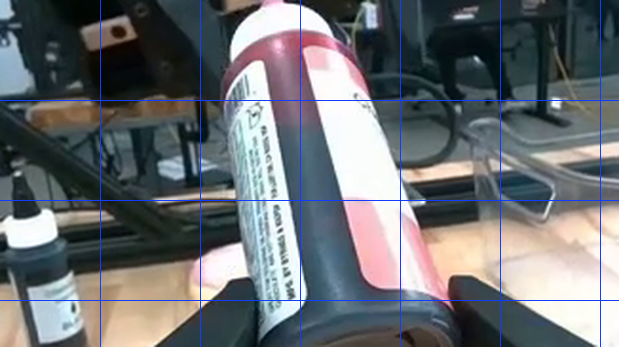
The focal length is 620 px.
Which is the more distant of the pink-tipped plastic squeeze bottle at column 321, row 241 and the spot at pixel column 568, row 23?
spot at pixel column 568, row 23
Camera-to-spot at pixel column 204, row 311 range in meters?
0.089
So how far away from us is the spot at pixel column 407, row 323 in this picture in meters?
0.085
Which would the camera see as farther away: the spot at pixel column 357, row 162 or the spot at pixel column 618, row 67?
spot at pixel column 618, row 67
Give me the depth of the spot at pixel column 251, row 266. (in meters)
0.104
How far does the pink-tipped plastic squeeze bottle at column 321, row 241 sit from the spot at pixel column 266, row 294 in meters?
0.012
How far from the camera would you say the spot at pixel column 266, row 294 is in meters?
0.094
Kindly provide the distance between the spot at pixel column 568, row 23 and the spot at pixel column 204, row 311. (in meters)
5.155
